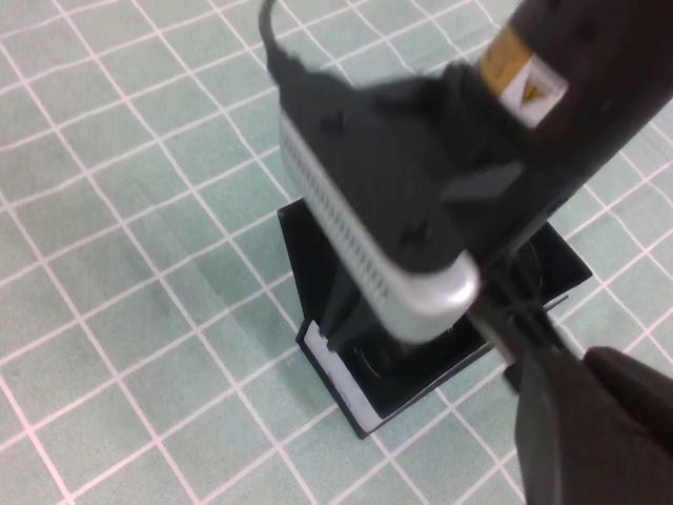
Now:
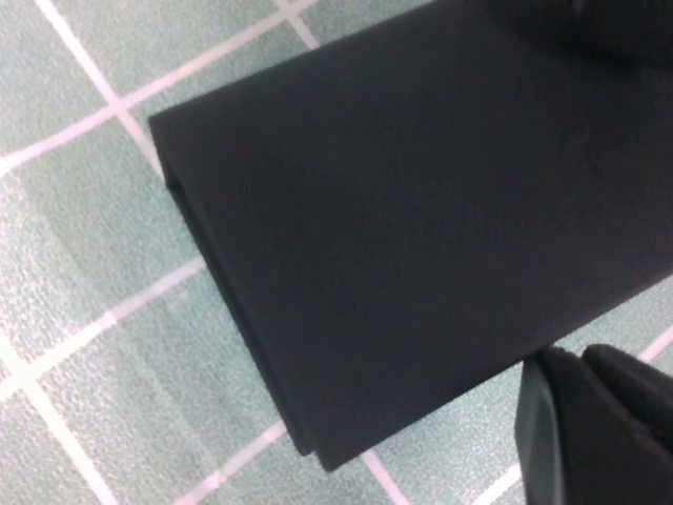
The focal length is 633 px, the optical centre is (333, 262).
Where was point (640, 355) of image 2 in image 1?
[487, 386]
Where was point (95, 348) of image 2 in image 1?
[265, 375]
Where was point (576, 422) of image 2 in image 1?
on the gripper
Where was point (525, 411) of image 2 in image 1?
on the gripper
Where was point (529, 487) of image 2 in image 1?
on the gripper
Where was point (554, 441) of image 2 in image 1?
on the gripper
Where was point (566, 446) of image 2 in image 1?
on the gripper
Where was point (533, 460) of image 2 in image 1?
on the gripper
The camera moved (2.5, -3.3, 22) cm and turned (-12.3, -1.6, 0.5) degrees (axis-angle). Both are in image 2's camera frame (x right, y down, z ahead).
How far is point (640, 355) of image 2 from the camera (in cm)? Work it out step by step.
Same point in image 1: (487, 386)
Lens distortion: small
Without the rotation = (487, 386) rotated by (12.3, 1.6, -0.5) degrees = (503, 248)
Disparity in x = 503 − 640 = -137 px
Pixels from centre = 503 − 333 = 170 px
Depth = (focal length × move right − pixels from centre × move ahead) / disparity = (633 × 2.5 − 170 × 22) / (-137) = (1582.5 − 3740) / (-137) = -2157.5 / (-137) = 15.7 cm
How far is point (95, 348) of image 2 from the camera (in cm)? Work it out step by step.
Same point in image 1: (265, 375)
Lens distortion: small
Without the rotation = (265, 375) rotated by (12.3, 1.6, -0.5) degrees = (284, 238)
Disparity in x = 284 − 95 = 189 px
Pixels from centre = 284 − 333 = -49 px
Depth = (focal length × move right − pixels from centre × move ahead) / disparity = (633 × 2.5 − (-49) × 22) / 189 = (1582.5 − (-1078)) / 189 = 2660.5 / 189 = 14.1 cm
